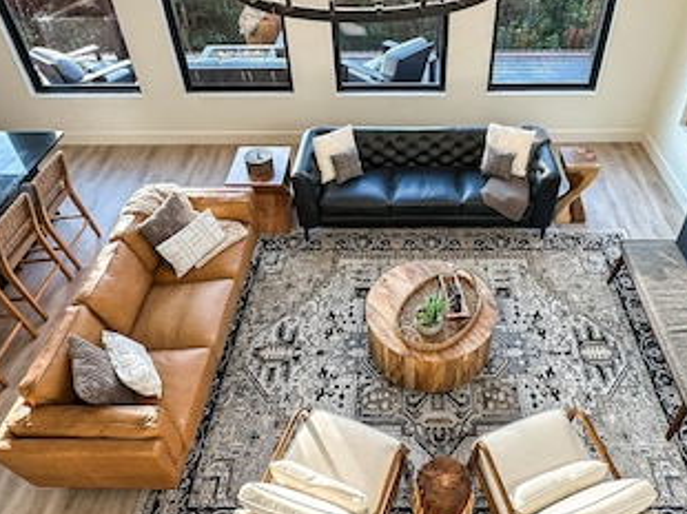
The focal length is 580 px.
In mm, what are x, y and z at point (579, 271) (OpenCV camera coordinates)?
(1999, 108, 4694)

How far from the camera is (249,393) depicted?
413cm

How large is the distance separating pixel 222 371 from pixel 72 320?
1046 millimetres

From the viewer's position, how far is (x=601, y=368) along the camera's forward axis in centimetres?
401

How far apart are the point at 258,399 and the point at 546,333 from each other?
213 cm

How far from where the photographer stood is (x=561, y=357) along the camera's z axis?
13.4ft

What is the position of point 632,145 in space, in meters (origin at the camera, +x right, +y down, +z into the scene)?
(3.25, -1.26, 6.06)

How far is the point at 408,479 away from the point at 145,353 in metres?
1.77

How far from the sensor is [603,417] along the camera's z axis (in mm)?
3753

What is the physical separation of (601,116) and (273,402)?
458 cm

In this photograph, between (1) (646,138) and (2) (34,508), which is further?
(1) (646,138)

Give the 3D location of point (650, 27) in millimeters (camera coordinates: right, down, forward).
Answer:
(3065, -2286, 5278)

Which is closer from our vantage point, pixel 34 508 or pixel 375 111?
pixel 34 508

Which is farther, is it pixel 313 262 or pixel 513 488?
pixel 313 262

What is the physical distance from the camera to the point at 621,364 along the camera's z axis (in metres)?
4.02

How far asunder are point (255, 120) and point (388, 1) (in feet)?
6.49

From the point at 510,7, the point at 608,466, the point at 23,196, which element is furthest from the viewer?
the point at 510,7

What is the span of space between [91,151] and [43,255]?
1.80 m

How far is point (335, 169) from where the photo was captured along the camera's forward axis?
512 centimetres

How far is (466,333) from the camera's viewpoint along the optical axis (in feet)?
12.4

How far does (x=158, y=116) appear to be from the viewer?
6.49 metres

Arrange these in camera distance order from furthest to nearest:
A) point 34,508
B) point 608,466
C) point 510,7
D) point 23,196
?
point 510,7 → point 23,196 → point 34,508 → point 608,466

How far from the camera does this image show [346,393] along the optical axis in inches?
159
